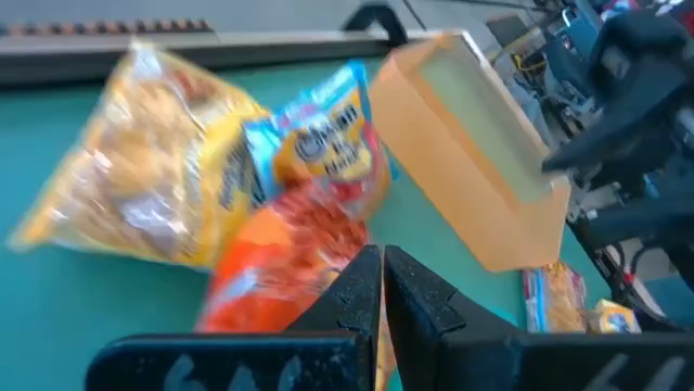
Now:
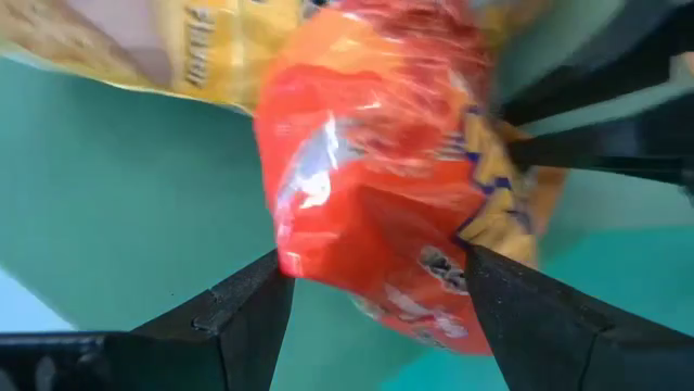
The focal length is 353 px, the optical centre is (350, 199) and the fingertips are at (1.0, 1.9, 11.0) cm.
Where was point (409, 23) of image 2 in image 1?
[304, 217]
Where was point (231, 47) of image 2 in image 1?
[212, 234]
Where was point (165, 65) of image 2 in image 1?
[173, 246]
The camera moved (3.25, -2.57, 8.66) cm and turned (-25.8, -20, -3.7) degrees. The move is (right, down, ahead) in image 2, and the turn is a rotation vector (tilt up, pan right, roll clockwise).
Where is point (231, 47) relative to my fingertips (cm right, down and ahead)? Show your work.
In image 1: (212, 234)
Lens distortion: small
Without the rotation = (212, 234) rotated by (25.8, 20, 3.7) degrees = (343, 66)
Parallax in x = 343 - 231 = 112 px
Pixels from centre = 343 - 350 = -7 px
Depth = (focal length × move right - pixels from centre × move ahead) / parallax = (353 × 3.25 - (-7) × 8.66) / 112 = (1147.25 - (-60.62)) / 112 = 1207.87 / 112 = 10.8 cm
Right of the camera = (x - centre x) × depth / focal length = (231 - 350) × 10.8 / 353 = -3.6 cm
Down from the camera = (y - centre y) × depth / focal length = (47 - 199) × 10.8 / 353 = -4.7 cm
Offset = (right, down, depth) - fingertips = (-3.6, -4.7, 10.8) - (1.0, 1.9, 11.0) = (-4.6, -6.6, -0.2) cm
Between the fingers? no
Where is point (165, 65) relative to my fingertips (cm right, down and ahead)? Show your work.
In image 1: (173, 246)
Lens distortion: small
Without the rotation = (173, 246) rotated by (25.8, 20, 3.7) degrees = (309, 78)
Parallax in x = 309 - 165 = 144 px
Pixels from centre = 309 - 350 = -41 px
Depth = (focal length × move right - pixels from centre × move ahead) / parallax = (353 × 3.25 - (-41) × 8.66) / 144 = (1147.25 - (-355.06)) / 144 = 1502.31 / 144 = 10.4 cm
Right of the camera = (x - centre x) × depth / focal length = (165 - 350) × 10.4 / 353 = -5.5 cm
Down from the camera = (y - centre y) × depth / focal length = (65 - 199) × 10.4 / 353 = -3.9 cm
Offset = (right, down, depth) - fingertips = (-5.5, -3.9, 10.4) - (1.0, 1.9, 11.0) = (-6.5, -5.8, -0.6) cm
Between the fingers? no
